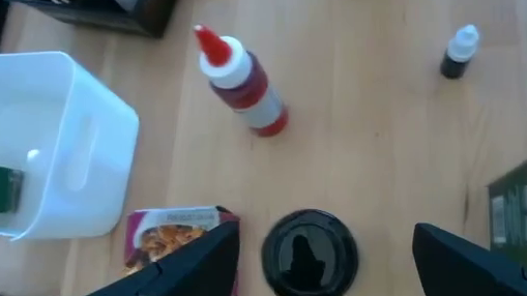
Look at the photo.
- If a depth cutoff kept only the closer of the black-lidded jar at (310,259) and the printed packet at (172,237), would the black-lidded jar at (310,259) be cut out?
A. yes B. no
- B
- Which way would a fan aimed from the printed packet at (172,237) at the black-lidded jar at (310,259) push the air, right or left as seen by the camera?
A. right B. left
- A
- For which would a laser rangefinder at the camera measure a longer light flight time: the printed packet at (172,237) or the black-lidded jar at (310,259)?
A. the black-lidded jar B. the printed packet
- B
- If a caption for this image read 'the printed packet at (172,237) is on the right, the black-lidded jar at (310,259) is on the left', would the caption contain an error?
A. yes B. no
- A
